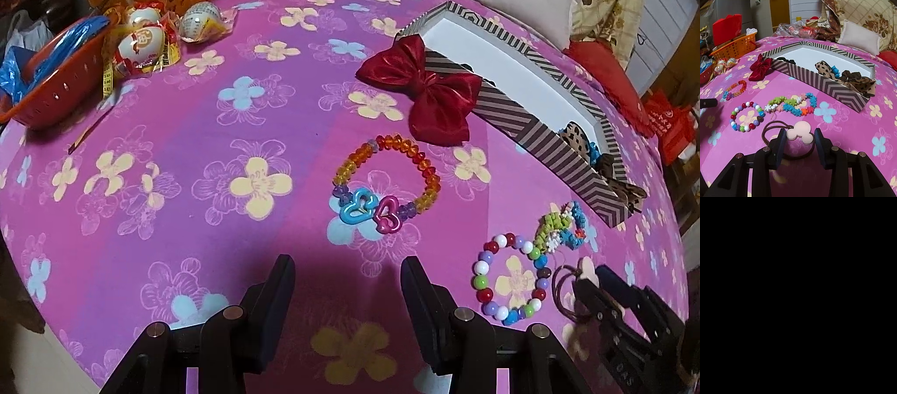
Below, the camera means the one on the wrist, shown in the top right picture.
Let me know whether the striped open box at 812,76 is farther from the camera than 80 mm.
Yes.
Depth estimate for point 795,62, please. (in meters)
0.265 m from the camera.
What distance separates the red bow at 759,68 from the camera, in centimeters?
The depth is 24.3 cm.
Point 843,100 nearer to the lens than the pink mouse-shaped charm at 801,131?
No.
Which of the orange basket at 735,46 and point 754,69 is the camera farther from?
I think the orange basket at 735,46.
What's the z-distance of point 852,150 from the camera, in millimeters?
100 mm, roughly.
